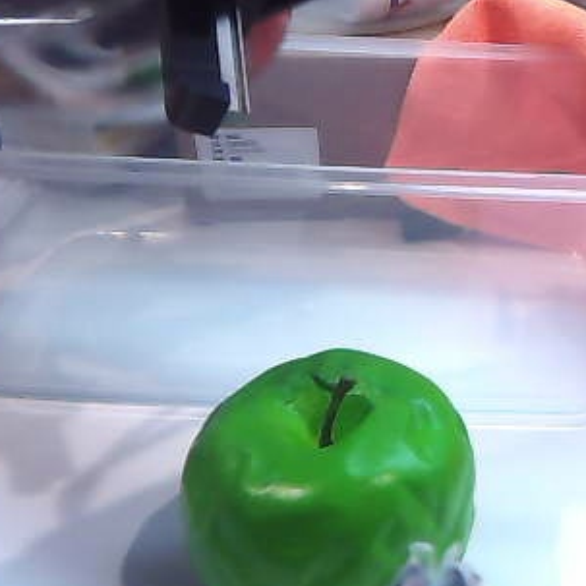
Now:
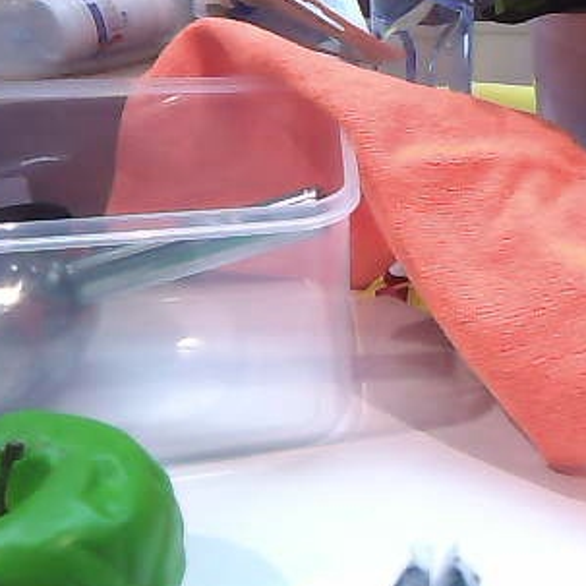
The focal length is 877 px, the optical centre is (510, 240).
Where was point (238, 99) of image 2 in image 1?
[521, 68]
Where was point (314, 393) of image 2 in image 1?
[581, 366]
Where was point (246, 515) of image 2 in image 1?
[512, 475]
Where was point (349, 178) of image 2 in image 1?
out of view
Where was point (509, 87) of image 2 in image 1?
out of view
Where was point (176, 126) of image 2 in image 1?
[458, 91]
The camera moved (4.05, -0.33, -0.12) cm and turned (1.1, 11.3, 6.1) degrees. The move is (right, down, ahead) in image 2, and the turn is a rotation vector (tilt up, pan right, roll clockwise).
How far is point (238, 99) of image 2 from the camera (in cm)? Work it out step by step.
Match in image 1: (521, 68)
Lens distortion: small
Corrected for the turn = (521, 68) rotated by (-1.1, -11.3, -6.1) degrees = (329, 91)
Disparity in x = 329 - 238 = 91 px
Pixels from centre = 329 - 510 = -181 px
Depth = (focal length · move right - pixels from centre · move ahead) / disparity = (877 · 4.05 - (-181) · (-0.12)) / 91 = (3551.85 - 21.72) / 91 = 3530.13 / 91 = 38.8 cm
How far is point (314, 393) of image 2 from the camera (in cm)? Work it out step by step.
Match in image 1: (581, 366)
Lens distortion: small
Corrected for the turn = (581, 366) rotated by (-1.1, -11.3, -6.1) degrees = (422, 384)
Disparity in x = 422 - 314 = 108 px
Pixels from centre = 422 - 510 = -88 px
Depth = (focal length · move right - pixels from centre · move ahead) / disparity = (877 · 4.05 - (-88) · (-0.12)) / 108 = (3551.85 - 10.56) / 108 = 3541.29 / 108 = 32.8 cm
